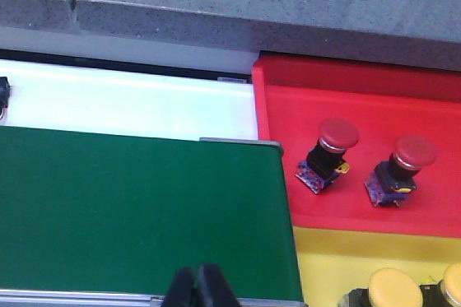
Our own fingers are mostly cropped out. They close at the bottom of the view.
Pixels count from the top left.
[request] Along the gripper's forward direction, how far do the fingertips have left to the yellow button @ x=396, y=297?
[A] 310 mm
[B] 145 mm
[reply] B
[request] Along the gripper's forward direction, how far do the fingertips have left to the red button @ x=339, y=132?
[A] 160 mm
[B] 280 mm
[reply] B
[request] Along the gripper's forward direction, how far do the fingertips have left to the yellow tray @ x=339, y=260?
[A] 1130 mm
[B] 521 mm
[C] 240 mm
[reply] C
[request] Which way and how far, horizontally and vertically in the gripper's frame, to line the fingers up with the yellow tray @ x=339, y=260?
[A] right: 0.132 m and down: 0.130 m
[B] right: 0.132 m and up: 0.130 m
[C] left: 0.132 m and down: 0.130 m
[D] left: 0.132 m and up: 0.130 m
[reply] A
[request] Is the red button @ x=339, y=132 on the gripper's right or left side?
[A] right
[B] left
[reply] A
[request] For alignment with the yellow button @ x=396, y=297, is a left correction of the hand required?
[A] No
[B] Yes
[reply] A
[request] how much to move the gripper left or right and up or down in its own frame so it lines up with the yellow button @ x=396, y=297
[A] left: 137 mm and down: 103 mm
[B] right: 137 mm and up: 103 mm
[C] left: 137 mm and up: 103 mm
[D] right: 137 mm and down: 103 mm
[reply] D
